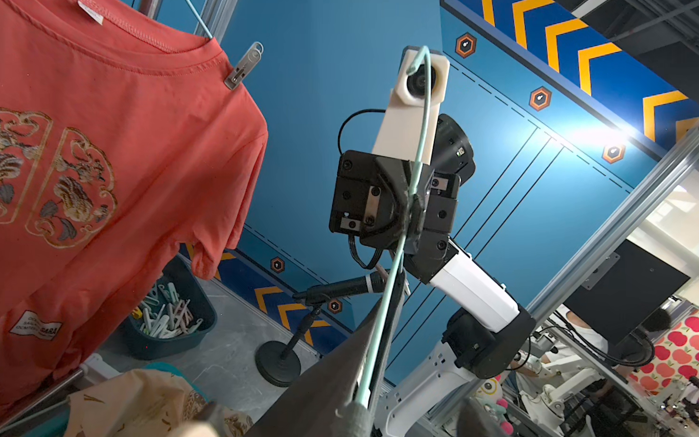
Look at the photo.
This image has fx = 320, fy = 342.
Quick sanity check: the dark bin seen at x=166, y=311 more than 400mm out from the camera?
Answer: Yes.
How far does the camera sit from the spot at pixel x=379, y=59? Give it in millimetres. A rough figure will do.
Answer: 749
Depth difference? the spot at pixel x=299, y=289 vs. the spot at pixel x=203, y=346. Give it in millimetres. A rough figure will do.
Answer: 244
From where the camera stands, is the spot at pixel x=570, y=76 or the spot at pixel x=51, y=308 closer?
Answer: spot at pixel x=51, y=308
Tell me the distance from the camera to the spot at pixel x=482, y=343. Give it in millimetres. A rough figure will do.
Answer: 481
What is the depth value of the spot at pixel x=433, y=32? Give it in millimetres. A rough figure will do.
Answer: 720
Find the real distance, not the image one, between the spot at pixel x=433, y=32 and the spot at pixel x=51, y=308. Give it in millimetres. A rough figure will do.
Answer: 817
